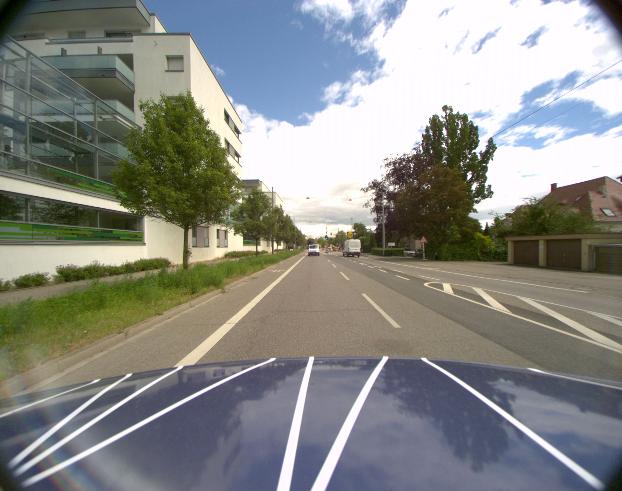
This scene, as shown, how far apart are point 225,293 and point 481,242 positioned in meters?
26.3

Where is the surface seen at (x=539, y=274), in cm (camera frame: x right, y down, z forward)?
(1624, 189, 1562)

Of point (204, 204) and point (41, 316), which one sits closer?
point (41, 316)

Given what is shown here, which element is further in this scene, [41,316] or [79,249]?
[79,249]

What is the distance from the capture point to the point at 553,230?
22.9 metres

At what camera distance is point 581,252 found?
14.9 m

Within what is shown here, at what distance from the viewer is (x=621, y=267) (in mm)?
13207

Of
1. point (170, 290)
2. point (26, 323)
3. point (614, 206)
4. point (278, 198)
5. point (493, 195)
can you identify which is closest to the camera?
point (26, 323)

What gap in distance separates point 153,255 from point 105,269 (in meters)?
5.36

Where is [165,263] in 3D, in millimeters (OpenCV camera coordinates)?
(-10583, 1114, 15724)

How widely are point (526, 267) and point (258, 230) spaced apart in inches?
924

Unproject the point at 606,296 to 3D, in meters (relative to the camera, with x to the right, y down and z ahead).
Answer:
(11.29, 1.87, 8.39)

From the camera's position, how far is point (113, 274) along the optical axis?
1166 centimetres

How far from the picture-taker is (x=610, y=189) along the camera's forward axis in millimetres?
31458

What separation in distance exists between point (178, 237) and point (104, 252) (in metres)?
6.86

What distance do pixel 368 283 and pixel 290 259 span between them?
19240 mm

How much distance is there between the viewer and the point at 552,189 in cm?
3959

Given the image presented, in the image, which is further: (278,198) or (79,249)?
(278,198)

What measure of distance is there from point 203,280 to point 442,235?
79.4 feet

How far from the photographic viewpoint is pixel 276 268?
58.3 feet

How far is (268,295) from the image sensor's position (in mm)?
7848

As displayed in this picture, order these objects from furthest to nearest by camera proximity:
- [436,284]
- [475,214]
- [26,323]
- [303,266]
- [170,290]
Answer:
1. [475,214]
2. [303,266]
3. [436,284]
4. [170,290]
5. [26,323]

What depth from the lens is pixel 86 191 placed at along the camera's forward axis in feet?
38.6
